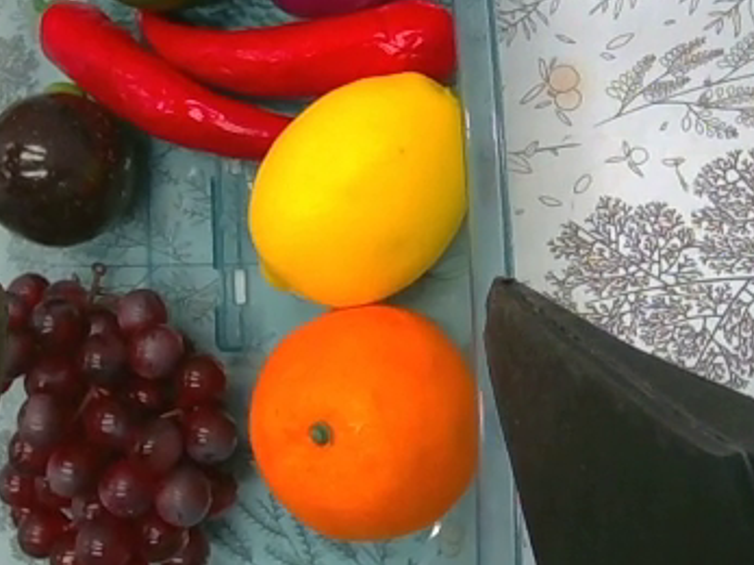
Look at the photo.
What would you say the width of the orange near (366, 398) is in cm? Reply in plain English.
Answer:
I'd estimate 7.0 cm.
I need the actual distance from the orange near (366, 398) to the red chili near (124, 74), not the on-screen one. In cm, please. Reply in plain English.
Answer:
The distance is about 16.2 cm.
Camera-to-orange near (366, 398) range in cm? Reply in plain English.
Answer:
I'd say 25.1 cm.
